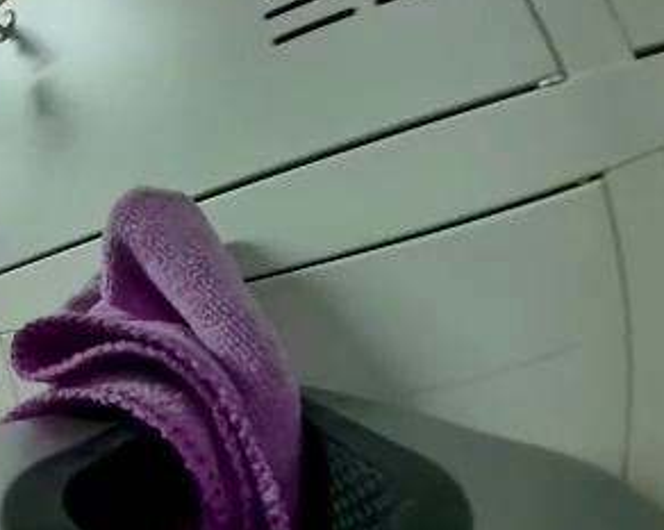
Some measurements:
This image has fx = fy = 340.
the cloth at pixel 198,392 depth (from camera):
7.1 centimetres.
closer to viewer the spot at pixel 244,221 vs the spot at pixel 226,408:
The spot at pixel 226,408.
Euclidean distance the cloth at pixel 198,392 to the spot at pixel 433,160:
8.9 centimetres.
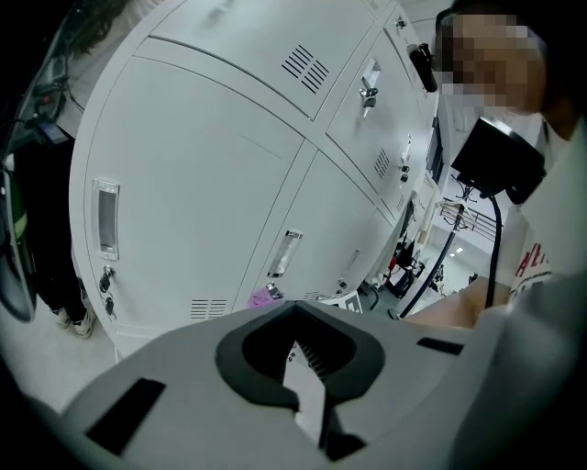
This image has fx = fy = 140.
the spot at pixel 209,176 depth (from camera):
14.5 centimetres.
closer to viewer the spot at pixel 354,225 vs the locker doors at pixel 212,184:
The locker doors at pixel 212,184.
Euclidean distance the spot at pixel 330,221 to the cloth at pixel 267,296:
21.2 centimetres.
